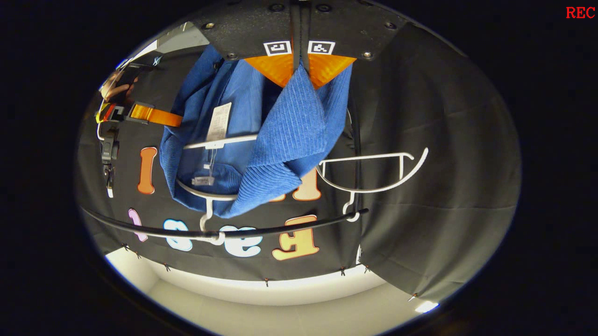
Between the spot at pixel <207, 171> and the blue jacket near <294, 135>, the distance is 7.7 in.
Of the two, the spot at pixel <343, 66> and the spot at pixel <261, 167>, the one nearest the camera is the spot at pixel <343, 66>.
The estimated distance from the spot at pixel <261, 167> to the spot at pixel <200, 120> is 9.6 in.
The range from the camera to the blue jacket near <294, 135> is 5.0 in.
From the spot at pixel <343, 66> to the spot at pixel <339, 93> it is 2.5 in.
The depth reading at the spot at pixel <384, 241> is 27.5 in.
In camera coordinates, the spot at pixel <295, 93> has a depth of 4.3 in.
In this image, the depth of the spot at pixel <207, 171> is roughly 9.1 in.
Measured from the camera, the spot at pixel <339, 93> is 5.6 in away.
